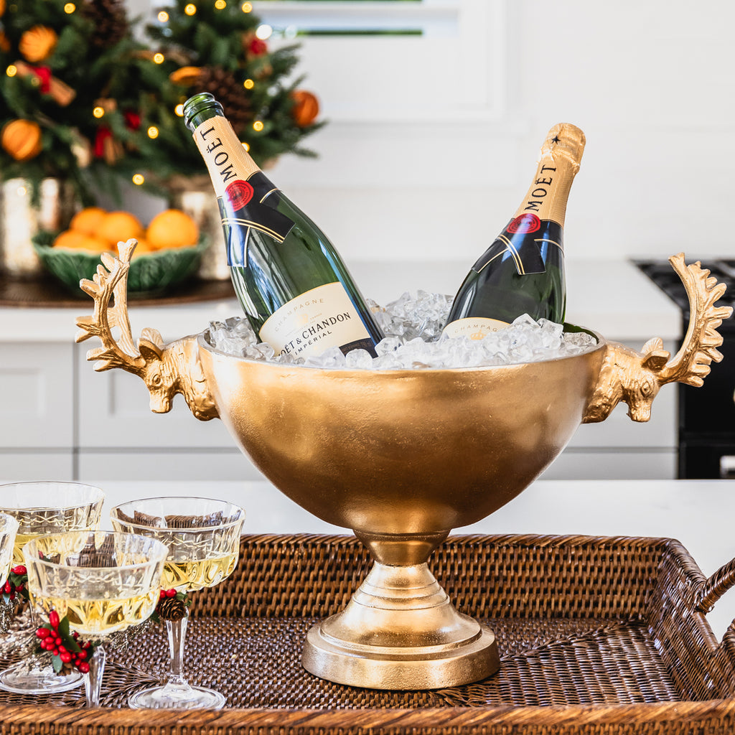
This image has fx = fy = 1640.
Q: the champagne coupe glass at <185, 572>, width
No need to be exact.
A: 0.1m or so.
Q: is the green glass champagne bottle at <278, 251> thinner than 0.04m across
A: no
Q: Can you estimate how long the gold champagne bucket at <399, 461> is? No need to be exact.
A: 0.5m.
